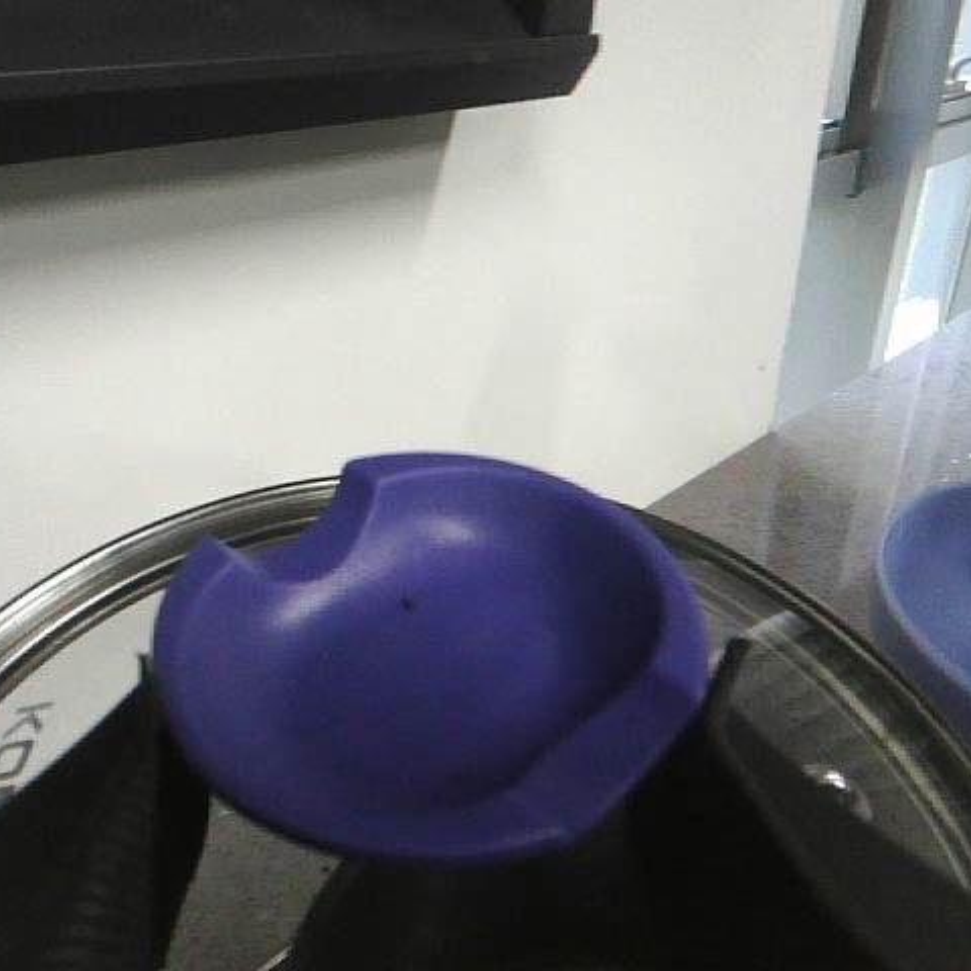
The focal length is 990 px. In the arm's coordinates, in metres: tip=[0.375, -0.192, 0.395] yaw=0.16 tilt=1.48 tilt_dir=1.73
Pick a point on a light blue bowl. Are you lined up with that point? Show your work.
Light blue bowl: pixel (969, 555)
Going straight down, the gripper lands at: (426, 728)
Offset right in the picture ≈ 0.214 m
Offset up in the picture ≈ 0.249 m
Picture right, in the arm's axes = (cos(yaw), sin(yaw)) = (cos(0.16), sin(0.16)) = (0.987, 0.159)
Picture up, in the arm's axes = (-sin(yaw), cos(yaw)) = (-0.159, 0.987)
Move = offset right * picture right + offset up * picture up = 0.214 * (0.987, 0.159) + 0.249 * (-0.159, 0.987) = (0.172, 0.280) m
Target = tip + move = (0.375, -0.192) + (0.172, 0.280) = (0.547, 0.088) m
Distance to move = sqrt(0.172^2 + 0.280^2) = 0.329 m
Lined up (within 0.02 m)? 0.329 >= 0.02, so no
